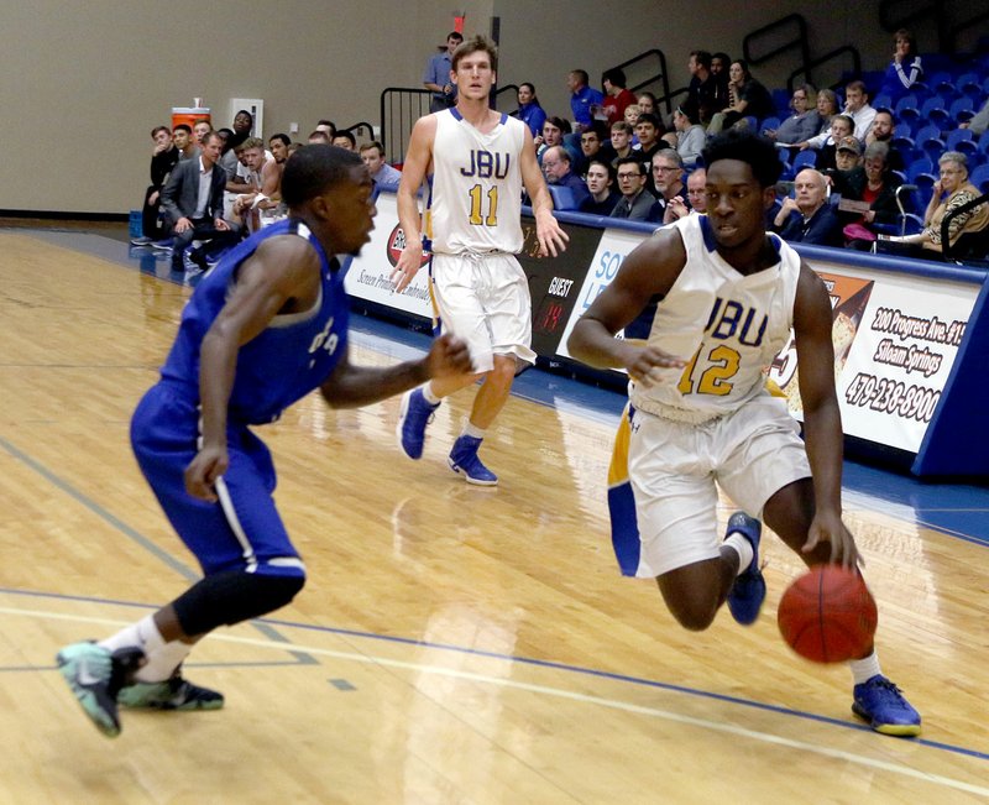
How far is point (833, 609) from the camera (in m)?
4.168
